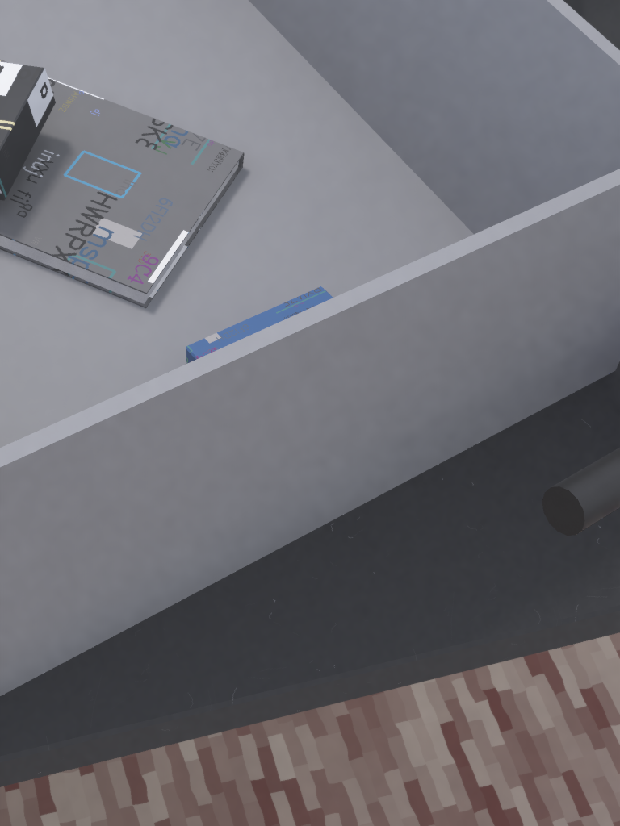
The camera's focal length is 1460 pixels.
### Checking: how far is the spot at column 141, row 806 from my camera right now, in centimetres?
The camera is 152.3 cm from the spot at column 141, row 806.

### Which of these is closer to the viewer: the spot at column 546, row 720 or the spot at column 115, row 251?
It looks like the spot at column 115, row 251 is nearer.

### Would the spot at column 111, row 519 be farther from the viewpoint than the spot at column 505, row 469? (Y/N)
N

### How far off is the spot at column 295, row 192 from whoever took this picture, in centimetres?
It's roughly 85.0 cm from the lens.

